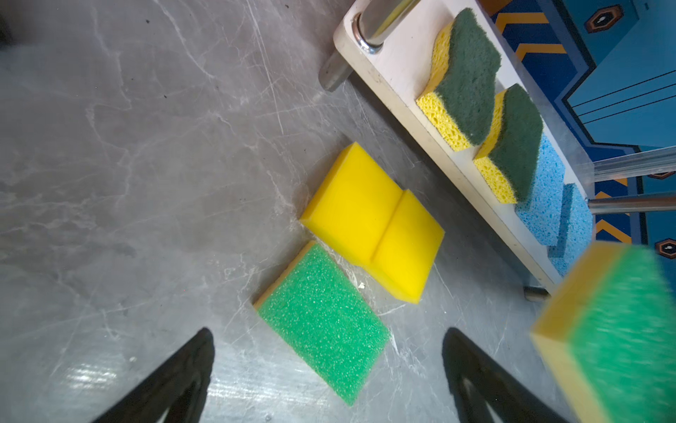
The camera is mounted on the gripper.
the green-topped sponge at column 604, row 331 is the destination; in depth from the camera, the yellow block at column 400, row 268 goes closer
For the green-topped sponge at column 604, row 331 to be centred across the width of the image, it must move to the left.
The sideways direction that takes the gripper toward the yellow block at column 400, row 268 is right.
